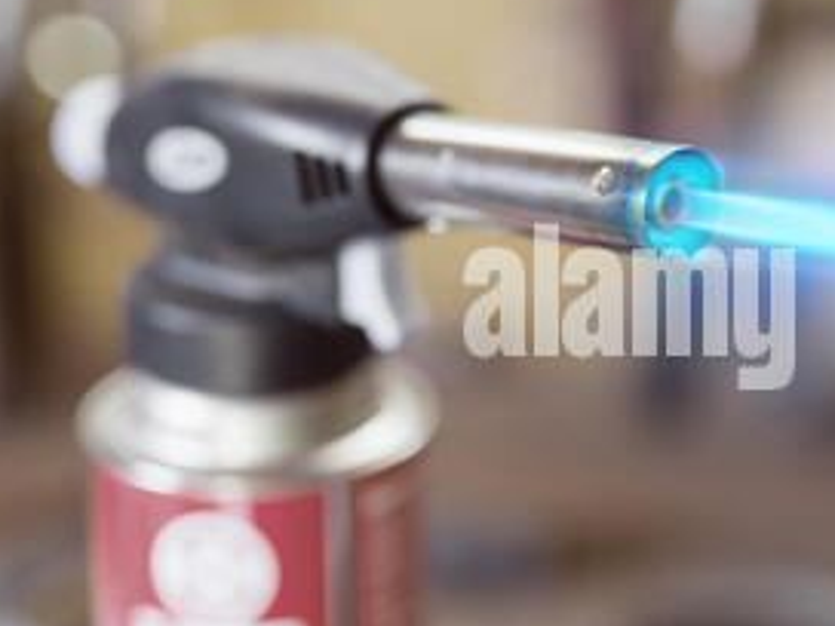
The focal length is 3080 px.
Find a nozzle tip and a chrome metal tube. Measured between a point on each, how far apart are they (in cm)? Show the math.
Nozzle tip: at (679, 200), depth: about 57.6 cm
Chrome metal tube: at (547, 179), depth: about 58.1 cm
Gap in the image plane: about 2.5 cm
Depth gap = 58.1 - 57.6 = 0.5 cm
Straight-line distance = sqrt(gap in the image plane^2 + depth gap^2) = sqrt(2.5^2 + 0.5^2) = 2.5 cm
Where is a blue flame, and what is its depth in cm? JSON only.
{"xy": [827, 231], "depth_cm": 61.1}
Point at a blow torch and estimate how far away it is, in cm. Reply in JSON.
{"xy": [293, 385], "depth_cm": 65.2}
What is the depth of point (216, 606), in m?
0.65
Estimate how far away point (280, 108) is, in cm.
63.7
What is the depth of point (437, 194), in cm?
61.1
